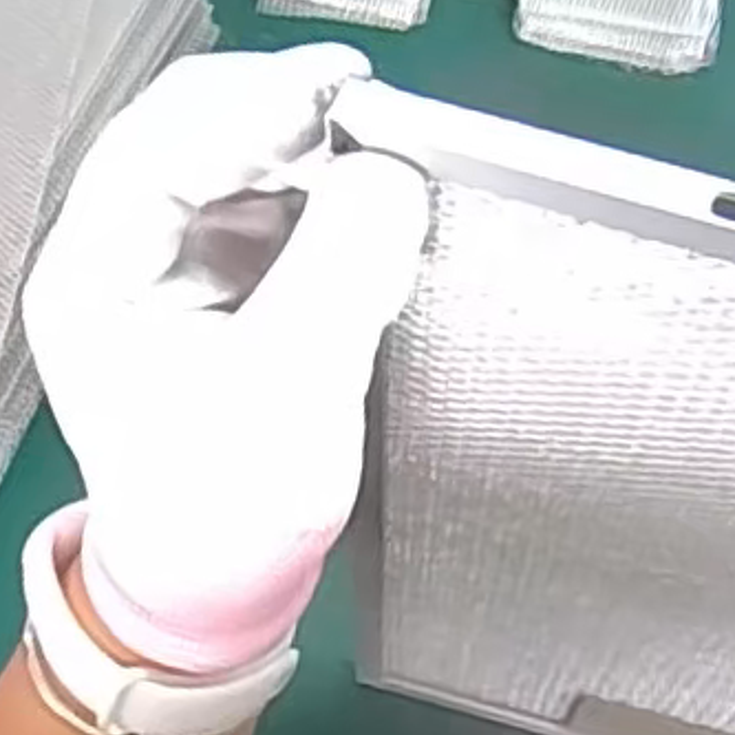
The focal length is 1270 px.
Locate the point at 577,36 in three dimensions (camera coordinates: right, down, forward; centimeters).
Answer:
(11.5, -18.1, 68.7)

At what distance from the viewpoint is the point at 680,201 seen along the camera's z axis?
0.722ft

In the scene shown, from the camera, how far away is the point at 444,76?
2.277 feet

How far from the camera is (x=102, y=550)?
28.9 centimetres

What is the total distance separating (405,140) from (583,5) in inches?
19.51

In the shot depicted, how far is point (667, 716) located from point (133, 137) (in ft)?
1.054

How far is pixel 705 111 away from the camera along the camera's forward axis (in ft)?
2.210

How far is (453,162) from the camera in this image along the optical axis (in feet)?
0.749

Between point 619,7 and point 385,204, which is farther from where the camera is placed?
point 619,7

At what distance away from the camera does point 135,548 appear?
0.281 metres

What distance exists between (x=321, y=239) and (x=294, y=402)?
0.035 meters

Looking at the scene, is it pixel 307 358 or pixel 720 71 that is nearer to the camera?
pixel 307 358

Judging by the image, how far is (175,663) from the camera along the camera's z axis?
0.290m

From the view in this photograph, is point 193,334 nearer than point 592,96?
Yes

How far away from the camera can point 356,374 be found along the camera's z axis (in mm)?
256

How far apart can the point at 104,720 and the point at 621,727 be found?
0.247m

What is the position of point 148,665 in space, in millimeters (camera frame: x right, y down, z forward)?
(-49, 67, 292)

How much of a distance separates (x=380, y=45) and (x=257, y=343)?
48.0 cm

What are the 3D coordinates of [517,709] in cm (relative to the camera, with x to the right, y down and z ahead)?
(5.8, 13.1, 50.1)

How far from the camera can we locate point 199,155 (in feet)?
0.777

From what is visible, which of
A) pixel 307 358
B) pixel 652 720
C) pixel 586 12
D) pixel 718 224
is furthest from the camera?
pixel 586 12

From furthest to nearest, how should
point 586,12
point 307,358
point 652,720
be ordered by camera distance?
1. point 586,12
2. point 652,720
3. point 307,358

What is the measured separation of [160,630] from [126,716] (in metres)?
0.024
